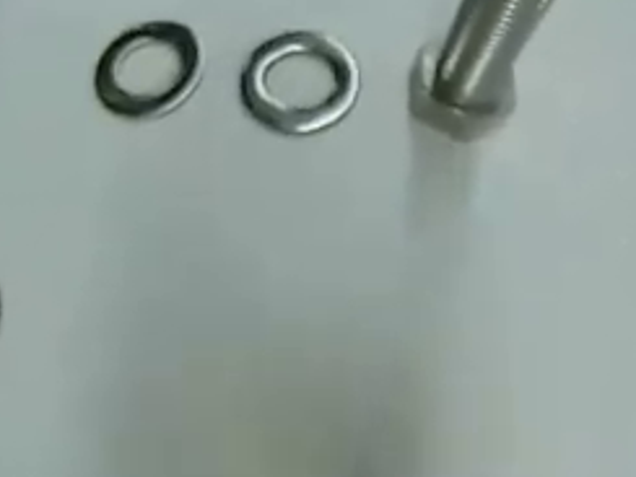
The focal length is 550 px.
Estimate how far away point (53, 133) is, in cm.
14.8
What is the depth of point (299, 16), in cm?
16.4
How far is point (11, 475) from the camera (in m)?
0.127
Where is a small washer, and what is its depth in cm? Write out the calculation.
Pixel: (271, 110)
Endpoints: (242, 82), (359, 82)
Size in pixels = 359 - 242 = 117 px
Physical size: about 3.5 cm
Distance from the camera = focal length * physical size / size in pixels = 550 * 3.5 / 117 = 16.5 cm
